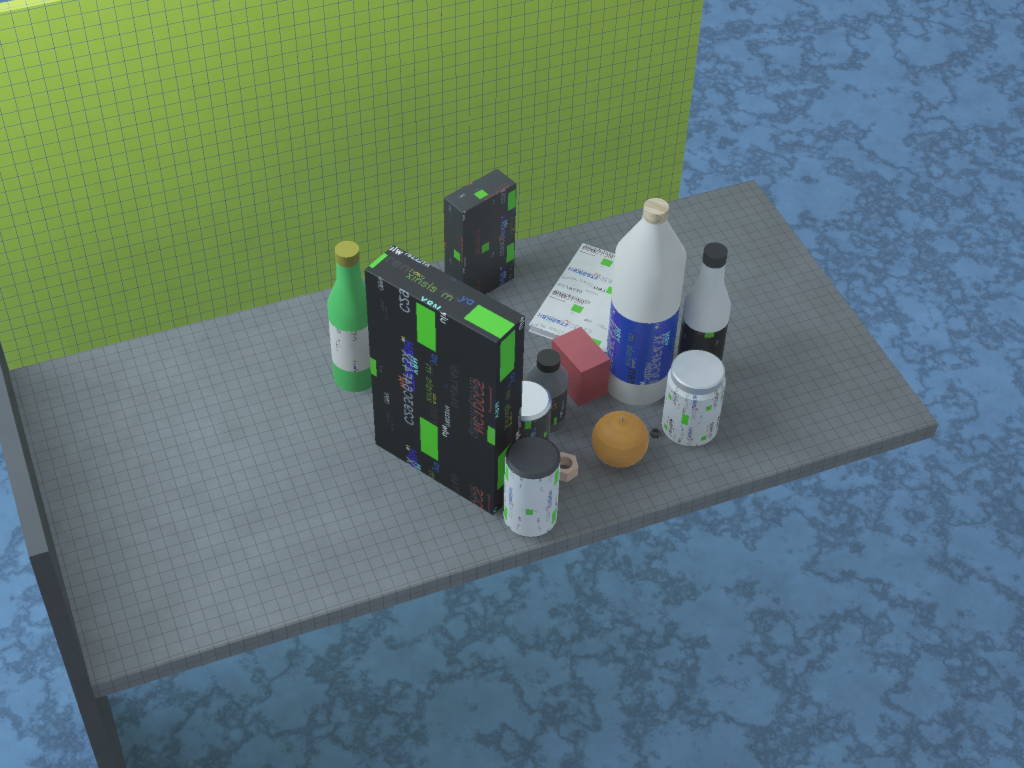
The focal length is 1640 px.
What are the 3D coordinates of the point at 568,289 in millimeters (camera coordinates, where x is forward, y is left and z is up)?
(2302, -79, 132)

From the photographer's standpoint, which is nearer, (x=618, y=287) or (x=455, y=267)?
(x=618, y=287)

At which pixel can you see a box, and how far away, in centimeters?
(481, 232), 221.5 centimeters

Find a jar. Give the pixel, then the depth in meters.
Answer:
[693,398], 2.057 meters

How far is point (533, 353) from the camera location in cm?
223.6

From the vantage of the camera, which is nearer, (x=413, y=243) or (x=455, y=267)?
(x=455, y=267)

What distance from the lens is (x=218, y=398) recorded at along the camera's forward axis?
7.118 ft

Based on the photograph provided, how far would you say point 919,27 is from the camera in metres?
4.187

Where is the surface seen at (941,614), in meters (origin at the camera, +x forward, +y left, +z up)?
(2.971, -0.777, -0.417)

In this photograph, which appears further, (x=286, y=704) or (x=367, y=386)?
(x=286, y=704)

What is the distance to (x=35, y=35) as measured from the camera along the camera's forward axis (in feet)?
6.981

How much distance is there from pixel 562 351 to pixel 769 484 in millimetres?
318

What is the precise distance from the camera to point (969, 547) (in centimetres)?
307.5

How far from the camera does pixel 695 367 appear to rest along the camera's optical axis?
2068 mm

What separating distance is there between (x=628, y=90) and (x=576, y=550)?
2.955ft

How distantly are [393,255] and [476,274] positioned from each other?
0.369 meters

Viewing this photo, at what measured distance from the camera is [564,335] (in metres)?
2.167

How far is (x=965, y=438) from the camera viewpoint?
3.256 metres

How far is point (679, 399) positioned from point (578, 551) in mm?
1028
